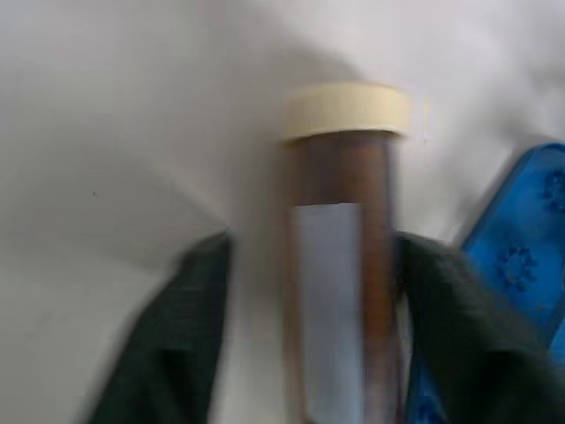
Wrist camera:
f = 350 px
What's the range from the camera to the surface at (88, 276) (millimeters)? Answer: 95 millimeters
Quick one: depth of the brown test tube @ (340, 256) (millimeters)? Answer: 88 millimeters
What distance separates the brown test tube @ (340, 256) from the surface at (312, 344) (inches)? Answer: 1.0 inches
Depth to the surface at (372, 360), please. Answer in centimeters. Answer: 8.8 centimeters
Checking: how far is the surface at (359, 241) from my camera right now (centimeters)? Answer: 8.8 centimeters
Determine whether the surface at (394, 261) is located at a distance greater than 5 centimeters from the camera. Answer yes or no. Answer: Yes
